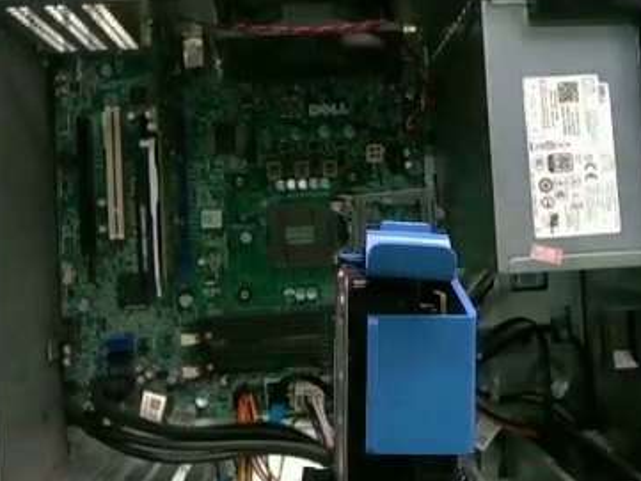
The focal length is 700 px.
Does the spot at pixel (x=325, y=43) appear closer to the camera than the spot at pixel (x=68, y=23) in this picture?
Yes.
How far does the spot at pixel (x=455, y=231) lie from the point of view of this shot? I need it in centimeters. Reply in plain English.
42.3 centimetres.
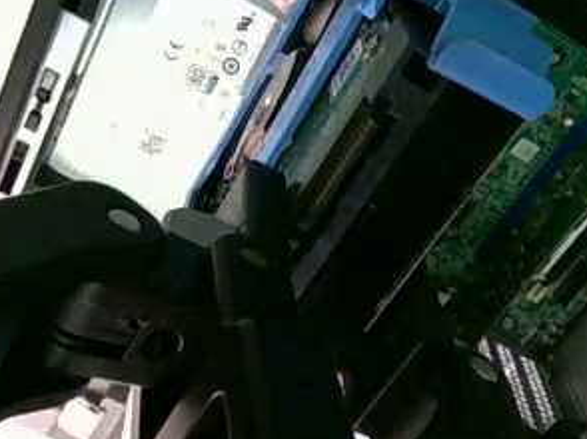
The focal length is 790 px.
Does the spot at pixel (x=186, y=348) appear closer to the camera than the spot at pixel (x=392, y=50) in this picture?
Yes.
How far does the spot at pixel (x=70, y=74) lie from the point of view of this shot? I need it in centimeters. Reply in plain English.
31.2 centimetres.
